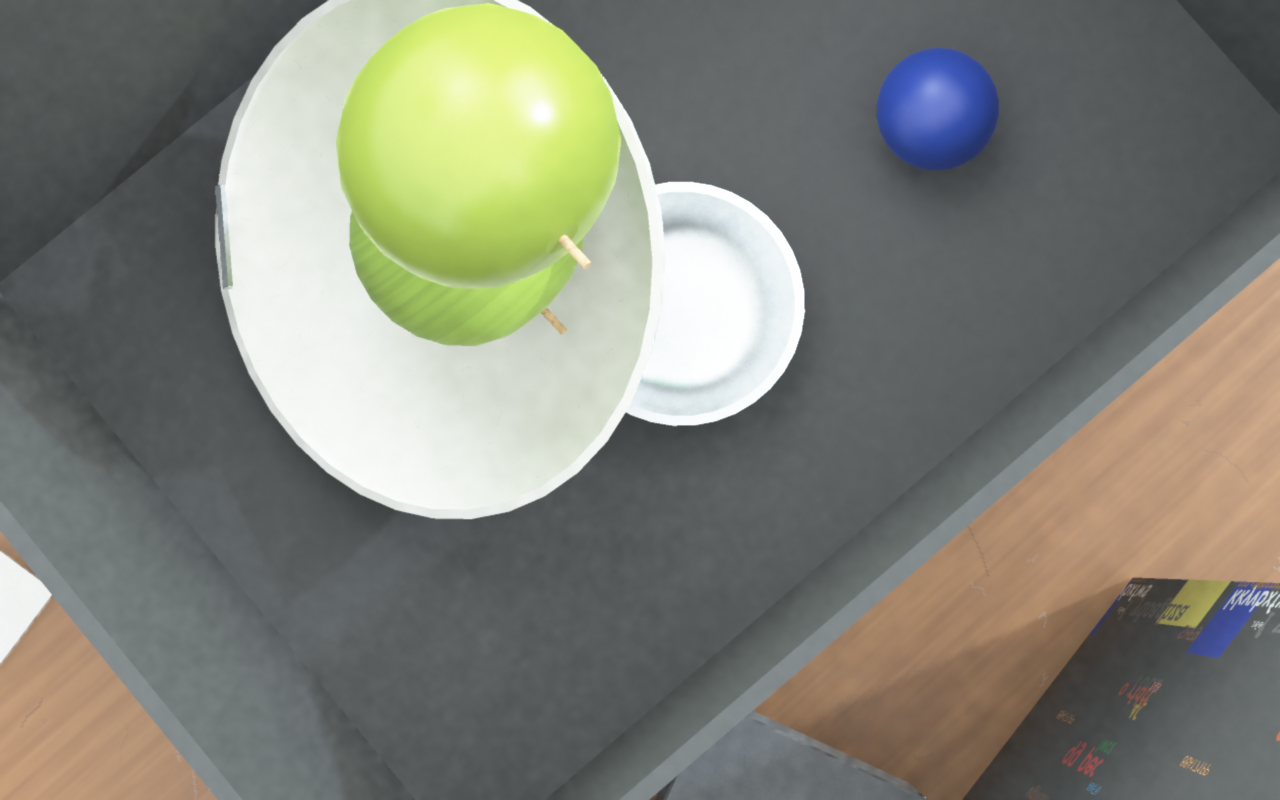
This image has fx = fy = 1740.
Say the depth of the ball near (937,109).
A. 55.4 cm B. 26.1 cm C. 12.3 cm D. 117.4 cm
A
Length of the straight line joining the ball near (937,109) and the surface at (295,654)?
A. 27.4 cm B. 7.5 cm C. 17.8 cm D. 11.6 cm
A
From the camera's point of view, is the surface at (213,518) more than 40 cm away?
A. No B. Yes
B
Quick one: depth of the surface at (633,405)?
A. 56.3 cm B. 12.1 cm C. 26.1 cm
A
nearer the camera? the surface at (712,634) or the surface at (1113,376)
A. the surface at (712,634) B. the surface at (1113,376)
B
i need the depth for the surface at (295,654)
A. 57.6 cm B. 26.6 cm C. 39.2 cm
A
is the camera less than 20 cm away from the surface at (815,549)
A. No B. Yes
A
